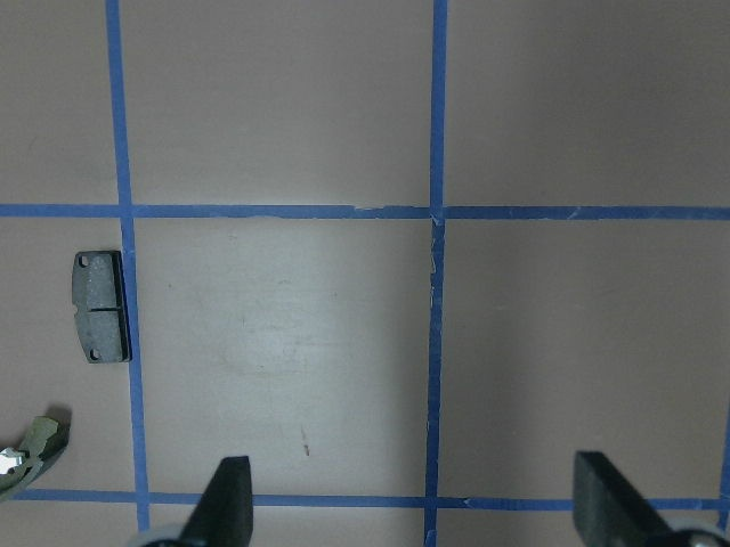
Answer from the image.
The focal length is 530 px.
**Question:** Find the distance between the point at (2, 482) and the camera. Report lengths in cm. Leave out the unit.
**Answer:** 41.7

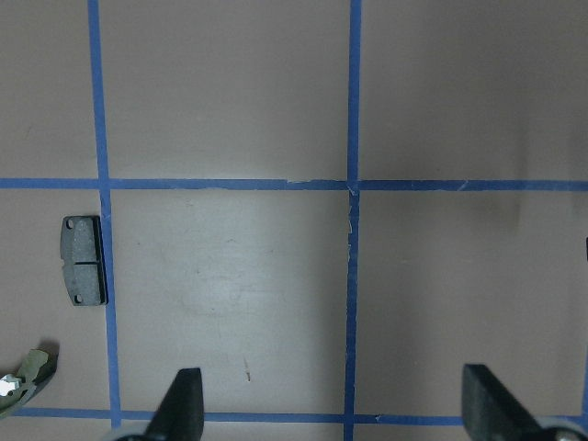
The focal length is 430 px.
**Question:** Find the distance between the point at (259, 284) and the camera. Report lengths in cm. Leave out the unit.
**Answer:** 42.3

